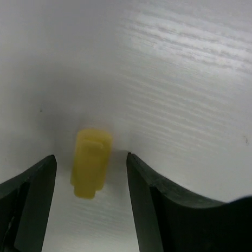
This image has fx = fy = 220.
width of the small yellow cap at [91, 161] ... 2 cm
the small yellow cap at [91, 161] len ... 5 cm
